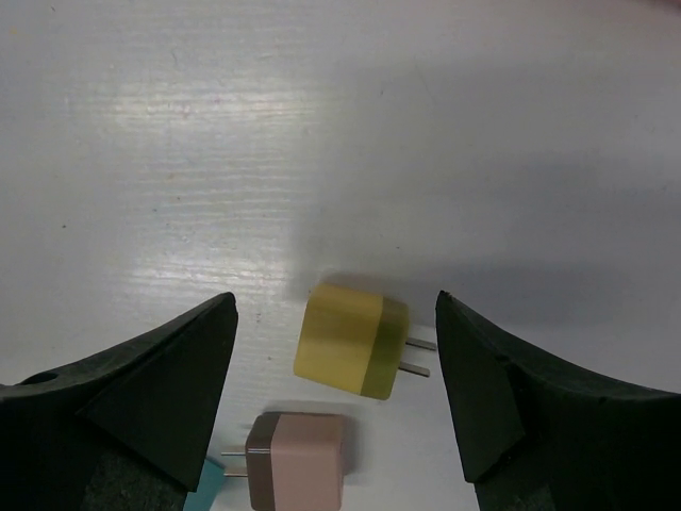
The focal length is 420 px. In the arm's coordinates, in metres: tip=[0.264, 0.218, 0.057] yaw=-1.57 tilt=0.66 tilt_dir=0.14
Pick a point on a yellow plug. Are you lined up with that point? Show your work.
Yellow plug: pixel (350, 339)
Where the gripper would land if lowered vertically: (349, 269)
Offset right in the picture ≈ 0.003 m
Offset up in the picture ≈ -0.023 m
Picture right, in the arm's axes = (cos(yaw), sin(yaw)) = (cos(-1.57), sin(-1.57)) = (0.001, -1.000)
Picture up, in the arm's axes = (-sin(yaw), cos(yaw)) = (1.000, 0.001)
Move = offset right * picture right + offset up * picture up = 0.003 * (0.001, -1.000) + (-0.023) * (1.000, 0.001) = (-0.023, -0.003) m
New position = tip + move = (0.264, 0.218) + (-0.023, -0.003) = (0.241, 0.215) m
Length of the move = sqrt((-0.023)^2 + (-0.003)^2) = 0.023 m
Lined up (within 0.02 m)? 0.023 >= 0.02, so no
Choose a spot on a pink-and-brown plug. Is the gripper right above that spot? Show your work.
Pink-and-brown plug: pixel (298, 460)
Where the gripper would land if lowered vertically: (349, 269)
Offset right in the picture ≈ -0.021 m
Offset up in the picture ≈ -0.085 m
Picture right, in the arm's axes = (cos(yaw), sin(yaw)) = (cos(-1.57), sin(-1.57)) = (0.001, -1.000)
Picture up, in the arm's axes = (-sin(yaw), cos(yaw)) = (1.000, 0.001)
Move = offset right * picture right + offset up * picture up = -0.021 * (0.001, -1.000) + (-0.085) * (1.000, 0.001) = (-0.085, 0.021) m
New position = tip + move = (0.264, 0.218) + (-0.085, 0.021) = (0.179, 0.239) m
Length of the move = sqrt((-0.085)^2 + 0.021^2) = 0.088 m
Lined up (within 0.02 m)? 0.088 >= 0.02, so no
